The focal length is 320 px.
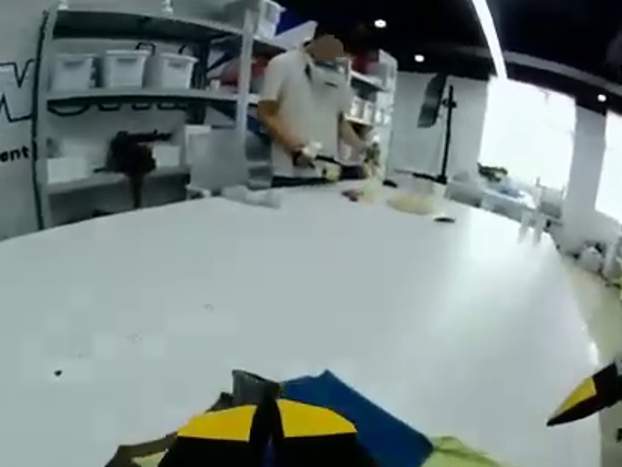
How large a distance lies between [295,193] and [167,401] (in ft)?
3.468

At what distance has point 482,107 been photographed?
387.6 centimetres

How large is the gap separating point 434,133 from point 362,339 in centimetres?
442.4

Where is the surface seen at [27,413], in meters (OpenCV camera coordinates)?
(-0.276, 0.174, 0.182)

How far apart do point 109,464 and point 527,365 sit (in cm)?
54.1

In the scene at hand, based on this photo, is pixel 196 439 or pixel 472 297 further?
pixel 472 297

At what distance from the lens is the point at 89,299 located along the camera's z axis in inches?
15.56

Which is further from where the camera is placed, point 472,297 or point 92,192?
point 92,192

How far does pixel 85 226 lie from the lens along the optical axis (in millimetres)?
679

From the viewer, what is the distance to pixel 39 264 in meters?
0.459

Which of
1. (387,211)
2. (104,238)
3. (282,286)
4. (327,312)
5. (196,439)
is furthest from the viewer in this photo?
(387,211)

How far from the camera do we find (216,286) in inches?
19.39

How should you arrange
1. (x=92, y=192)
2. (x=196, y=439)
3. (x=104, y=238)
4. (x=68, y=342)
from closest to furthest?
(x=196, y=439)
(x=68, y=342)
(x=104, y=238)
(x=92, y=192)

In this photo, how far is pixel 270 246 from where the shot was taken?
0.689 metres

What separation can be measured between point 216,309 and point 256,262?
0.590 feet

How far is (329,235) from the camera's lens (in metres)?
0.806

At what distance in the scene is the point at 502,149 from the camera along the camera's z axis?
3810 millimetres

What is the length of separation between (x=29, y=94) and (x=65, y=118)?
0.398 m

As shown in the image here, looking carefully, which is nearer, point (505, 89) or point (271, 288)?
point (271, 288)

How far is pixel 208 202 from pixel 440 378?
86.0 centimetres

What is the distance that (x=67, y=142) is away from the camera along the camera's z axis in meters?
1.677

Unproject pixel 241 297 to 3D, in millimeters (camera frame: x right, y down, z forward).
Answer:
(-105, 97, 472)

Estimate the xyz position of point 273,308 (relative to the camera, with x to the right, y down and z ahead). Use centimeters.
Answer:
(-5.5, 11.0, 45.9)
